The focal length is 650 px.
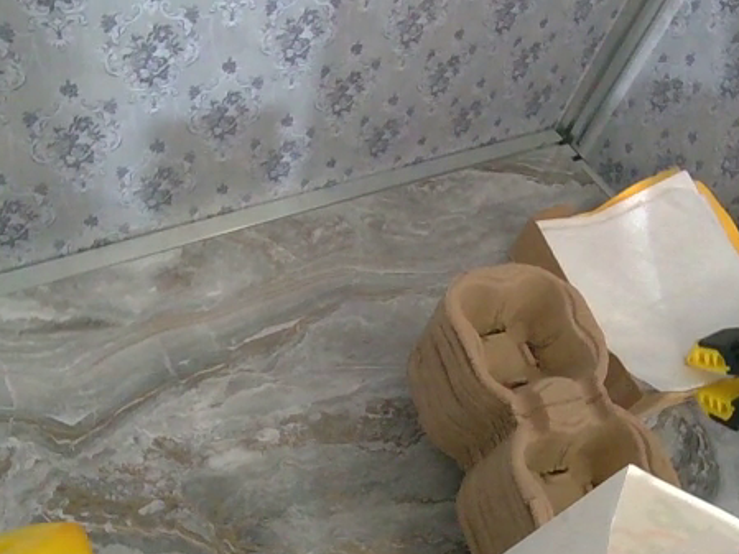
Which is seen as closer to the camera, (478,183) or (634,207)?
(634,207)

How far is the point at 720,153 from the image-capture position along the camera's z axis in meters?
0.718

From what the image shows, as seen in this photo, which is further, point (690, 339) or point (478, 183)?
point (478, 183)

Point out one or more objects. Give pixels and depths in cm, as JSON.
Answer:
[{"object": "pulp cup carriers", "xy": [527, 395], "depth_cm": 39.8}]

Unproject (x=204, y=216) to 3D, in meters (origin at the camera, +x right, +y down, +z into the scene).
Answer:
(-0.154, -0.056, 0.618)

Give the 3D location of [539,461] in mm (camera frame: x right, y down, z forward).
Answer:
(107, 116, 396)

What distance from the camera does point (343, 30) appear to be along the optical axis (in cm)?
53.9

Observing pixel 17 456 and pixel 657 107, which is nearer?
pixel 17 456

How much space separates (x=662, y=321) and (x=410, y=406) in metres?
0.259

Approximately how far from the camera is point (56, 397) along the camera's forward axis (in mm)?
466

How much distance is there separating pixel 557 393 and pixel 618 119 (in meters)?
0.541

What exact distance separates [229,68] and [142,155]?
0.323ft

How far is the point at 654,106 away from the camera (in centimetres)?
77.0

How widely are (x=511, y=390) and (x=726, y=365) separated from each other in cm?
20.1

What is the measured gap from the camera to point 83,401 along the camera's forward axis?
1.535 ft

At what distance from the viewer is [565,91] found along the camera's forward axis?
2.635 ft

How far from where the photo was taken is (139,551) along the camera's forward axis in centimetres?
41.4

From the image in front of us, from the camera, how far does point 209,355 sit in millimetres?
513
